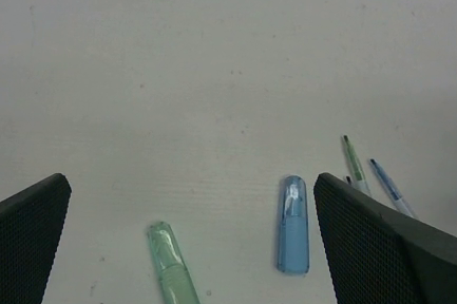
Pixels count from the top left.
**What's the blue cap at (x=292, y=235)'s width in inches?**
The blue cap at (x=292, y=235): about 1.0 inches.

**What size is the blue cap at (x=292, y=235) along its longest edge in inches?**
It comes to about 3.3 inches.

**Report the depth value at the pen at (x=394, y=192). I need it in inches.**
It's roughly 15.4 inches from the lens.

**Say the depth of the blue cap at (x=292, y=235). I need it in inches.**
About 13.9 inches.

